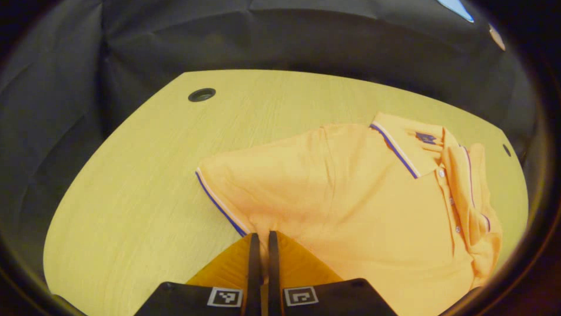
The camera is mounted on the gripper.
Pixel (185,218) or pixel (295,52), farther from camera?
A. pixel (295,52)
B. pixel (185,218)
A
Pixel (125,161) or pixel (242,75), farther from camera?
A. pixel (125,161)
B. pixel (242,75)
B
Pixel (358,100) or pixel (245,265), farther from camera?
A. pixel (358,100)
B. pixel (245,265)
A
